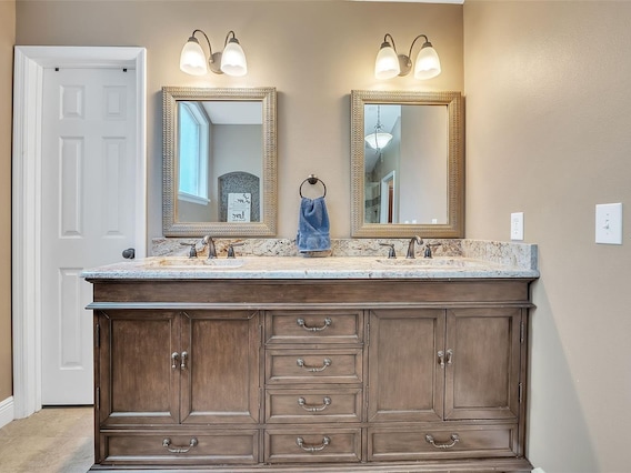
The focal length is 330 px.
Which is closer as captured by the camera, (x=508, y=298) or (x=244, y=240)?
(x=508, y=298)

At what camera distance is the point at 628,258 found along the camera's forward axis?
903mm

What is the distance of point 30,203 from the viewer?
1789mm

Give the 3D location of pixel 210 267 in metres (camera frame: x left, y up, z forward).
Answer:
(0.48, -0.14, 1.51)

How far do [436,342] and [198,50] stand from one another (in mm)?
1789

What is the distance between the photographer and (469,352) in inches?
51.0

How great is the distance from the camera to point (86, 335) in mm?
1892

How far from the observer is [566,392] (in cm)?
114

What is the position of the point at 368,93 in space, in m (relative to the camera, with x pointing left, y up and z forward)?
(-0.29, 0.78, 1.80)

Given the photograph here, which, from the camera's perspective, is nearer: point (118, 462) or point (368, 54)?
point (118, 462)

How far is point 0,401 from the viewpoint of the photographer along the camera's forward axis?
1.70 meters

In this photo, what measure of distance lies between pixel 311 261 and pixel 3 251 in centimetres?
162

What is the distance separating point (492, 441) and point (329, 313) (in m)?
0.83

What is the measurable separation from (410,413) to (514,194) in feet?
3.23

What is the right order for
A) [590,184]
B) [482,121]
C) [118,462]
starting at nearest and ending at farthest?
[590,184] < [118,462] < [482,121]

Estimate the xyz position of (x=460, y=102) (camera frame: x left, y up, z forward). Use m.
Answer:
(-0.80, 0.74, 1.82)

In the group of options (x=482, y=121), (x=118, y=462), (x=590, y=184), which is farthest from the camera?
(x=482, y=121)

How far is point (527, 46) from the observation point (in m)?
1.30

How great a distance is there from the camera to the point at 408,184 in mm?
1808

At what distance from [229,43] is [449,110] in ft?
4.01

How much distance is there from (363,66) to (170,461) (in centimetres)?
206

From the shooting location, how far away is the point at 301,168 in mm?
1825

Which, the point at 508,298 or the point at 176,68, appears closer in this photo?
the point at 508,298
